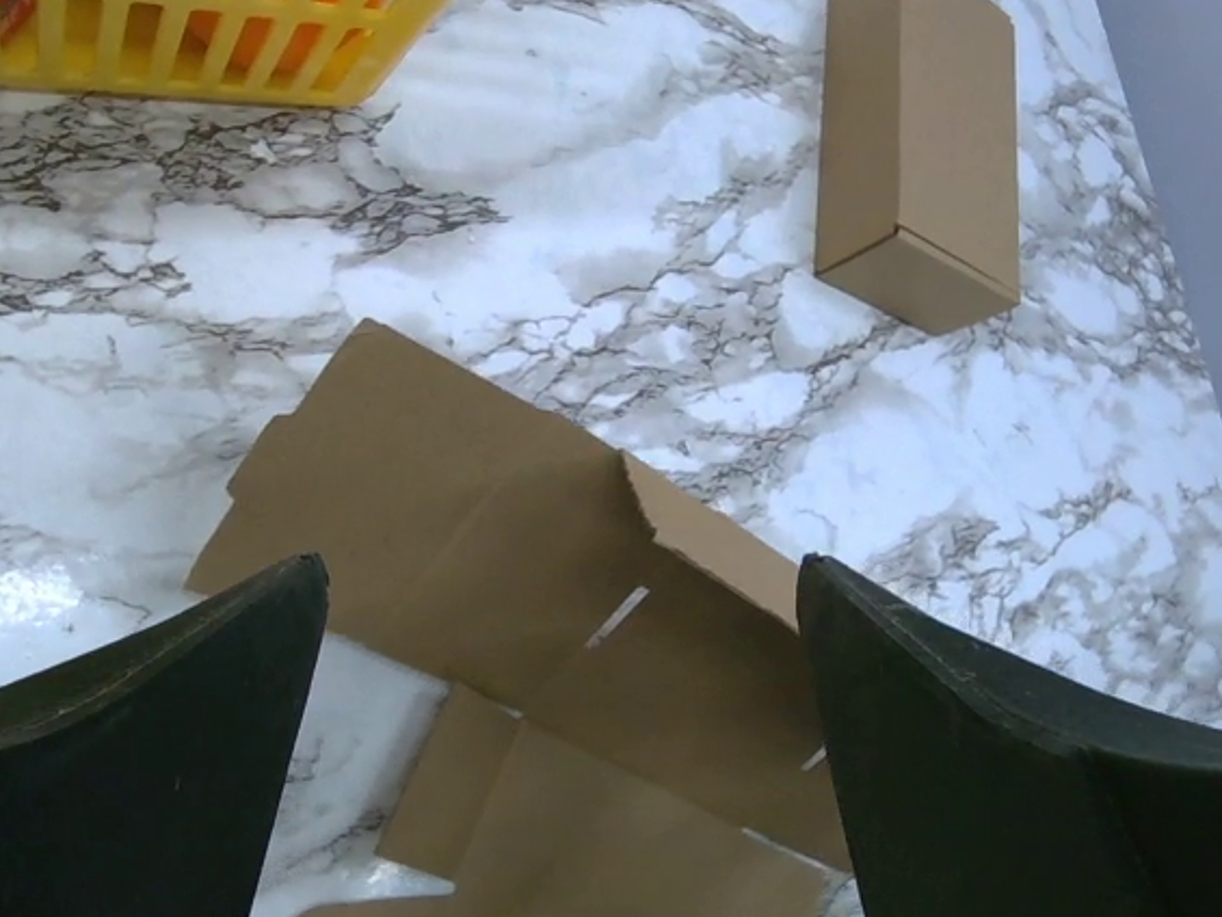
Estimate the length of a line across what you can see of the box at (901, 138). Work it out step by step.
Real span ≈ 10.3 cm
Endpoints: (822, 138), (1015, 138)
Apparent span = 1015 - 822 = 193 px
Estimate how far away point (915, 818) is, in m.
0.10
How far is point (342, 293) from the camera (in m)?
0.30
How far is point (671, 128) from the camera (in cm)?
39.1
